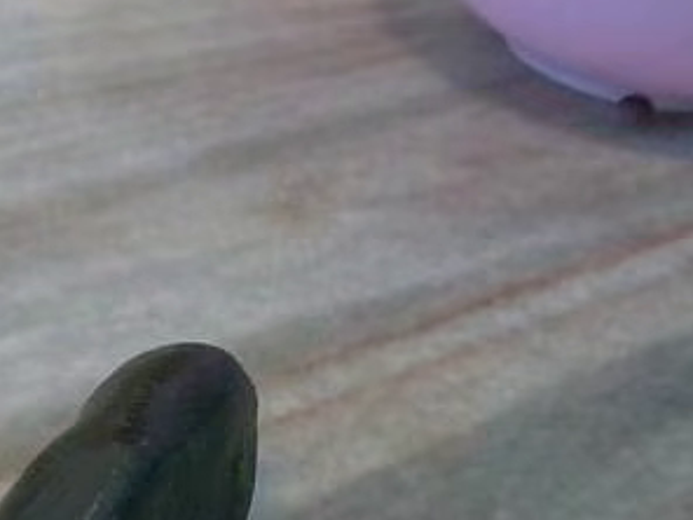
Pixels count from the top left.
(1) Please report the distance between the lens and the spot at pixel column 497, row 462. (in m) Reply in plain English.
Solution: Depth: 0.121 m.
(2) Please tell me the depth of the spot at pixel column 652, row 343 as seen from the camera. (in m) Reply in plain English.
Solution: I'd estimate 0.142 m.
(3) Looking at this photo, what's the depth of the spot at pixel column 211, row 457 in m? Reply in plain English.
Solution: The spot at pixel column 211, row 457 sits about 0.089 m away.
